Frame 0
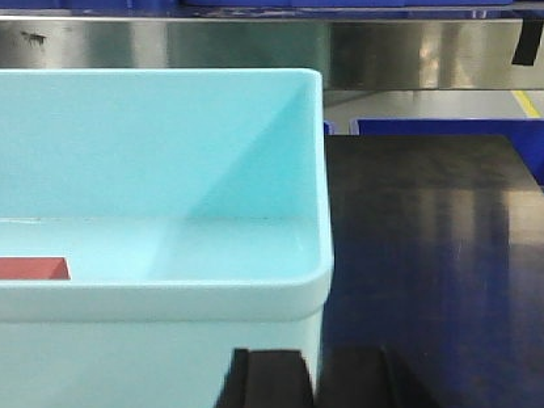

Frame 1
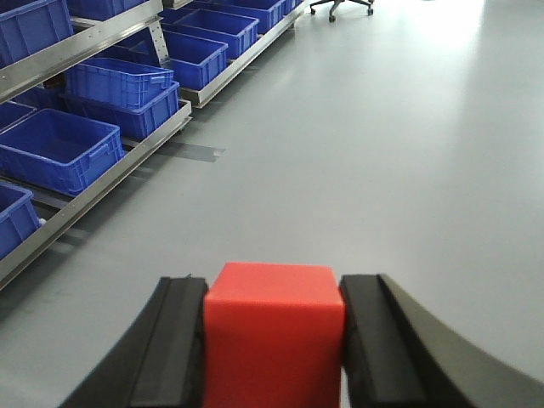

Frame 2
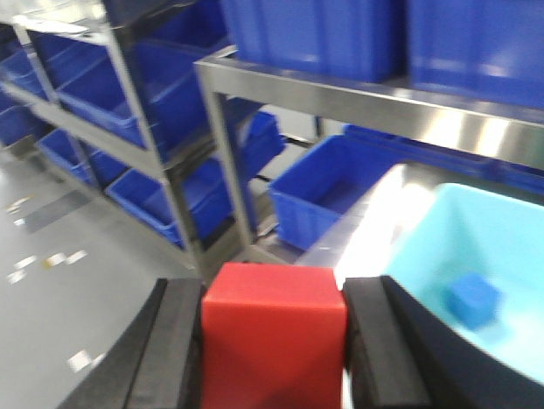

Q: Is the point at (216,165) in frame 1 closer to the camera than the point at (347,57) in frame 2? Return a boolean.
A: false
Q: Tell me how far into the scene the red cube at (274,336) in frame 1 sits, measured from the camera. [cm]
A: 9.9 centimeters
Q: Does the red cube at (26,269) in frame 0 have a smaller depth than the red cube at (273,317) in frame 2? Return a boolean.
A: false
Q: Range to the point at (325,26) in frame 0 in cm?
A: 52.4 centimeters
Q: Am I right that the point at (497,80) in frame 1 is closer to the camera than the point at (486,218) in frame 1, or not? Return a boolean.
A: false
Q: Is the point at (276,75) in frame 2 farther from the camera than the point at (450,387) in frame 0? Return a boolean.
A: true
